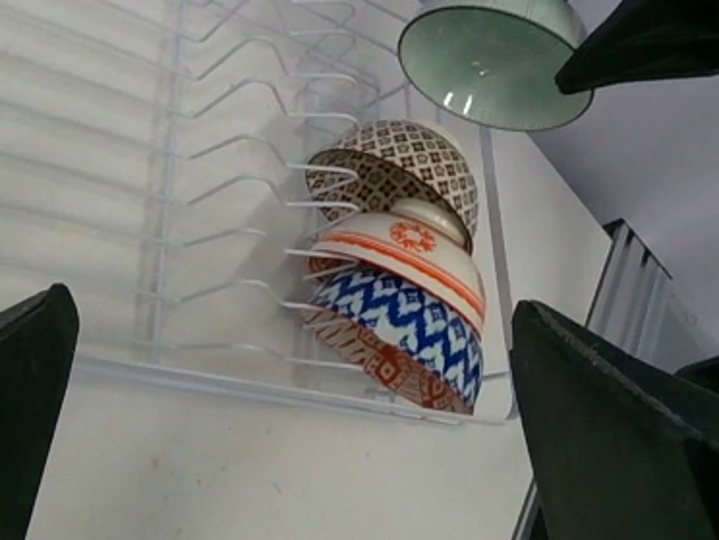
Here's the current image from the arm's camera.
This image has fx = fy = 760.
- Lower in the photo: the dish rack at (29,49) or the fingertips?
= the fingertips
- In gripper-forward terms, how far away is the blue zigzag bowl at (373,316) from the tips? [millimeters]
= 129
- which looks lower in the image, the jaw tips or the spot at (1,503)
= the spot at (1,503)
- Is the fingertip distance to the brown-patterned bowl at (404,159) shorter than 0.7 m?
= yes
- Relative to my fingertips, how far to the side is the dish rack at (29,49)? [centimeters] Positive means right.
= -17.3
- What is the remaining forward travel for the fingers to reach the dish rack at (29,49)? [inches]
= 11.2
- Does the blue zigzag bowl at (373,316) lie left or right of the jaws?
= right
